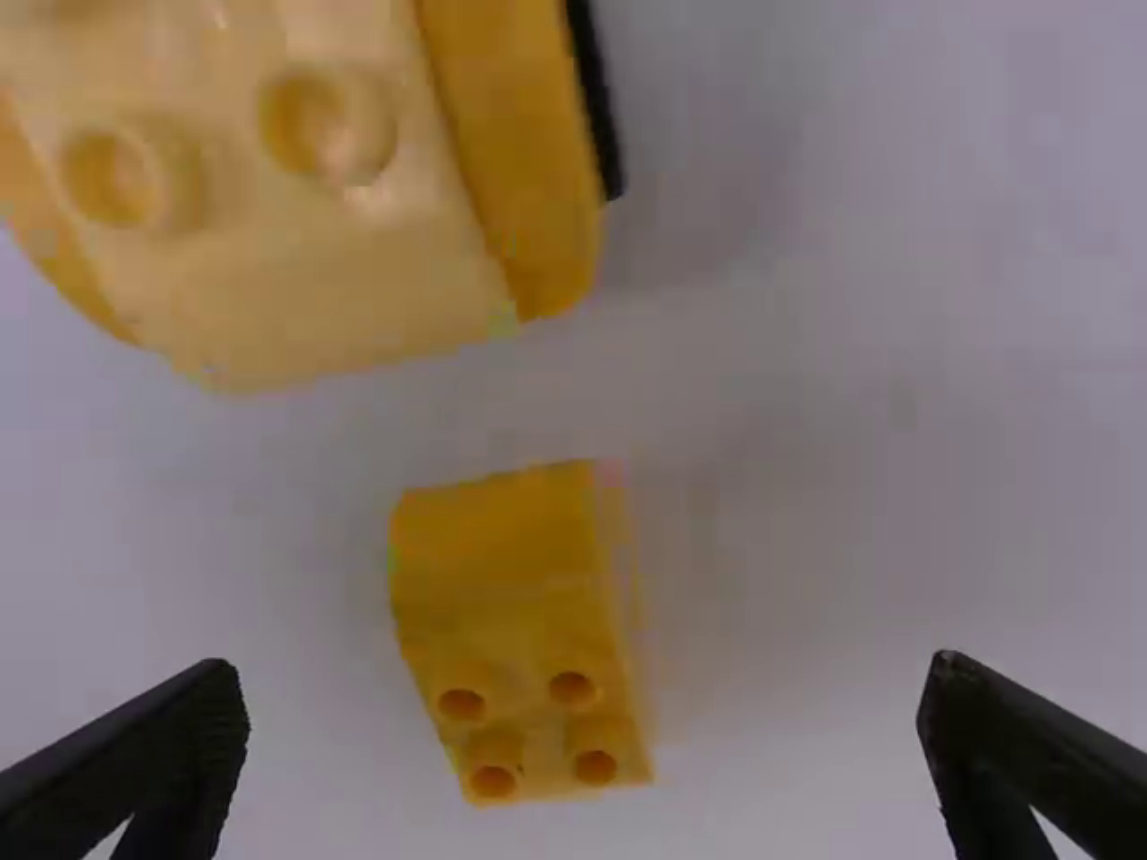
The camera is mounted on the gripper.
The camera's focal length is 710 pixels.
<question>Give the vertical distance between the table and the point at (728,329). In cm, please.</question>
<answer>approx. 0 centimeters</answer>
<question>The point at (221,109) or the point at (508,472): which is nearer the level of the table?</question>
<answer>the point at (508,472)</answer>
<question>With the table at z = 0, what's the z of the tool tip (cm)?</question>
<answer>approx. 3 centimeters</answer>
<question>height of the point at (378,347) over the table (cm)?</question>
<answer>approx. 3 centimeters</answer>
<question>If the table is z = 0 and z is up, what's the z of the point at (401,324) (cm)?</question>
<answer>approx. 3 centimeters</answer>
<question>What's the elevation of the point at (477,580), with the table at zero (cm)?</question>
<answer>approx. 2 centimeters</answer>
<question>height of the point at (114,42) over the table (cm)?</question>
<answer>approx. 4 centimeters</answer>
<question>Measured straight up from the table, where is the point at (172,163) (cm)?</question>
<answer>approx. 4 centimeters</answer>
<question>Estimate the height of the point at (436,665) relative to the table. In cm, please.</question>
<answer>approx. 2 centimeters</answer>
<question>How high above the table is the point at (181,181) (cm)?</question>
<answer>approx. 4 centimeters</answer>
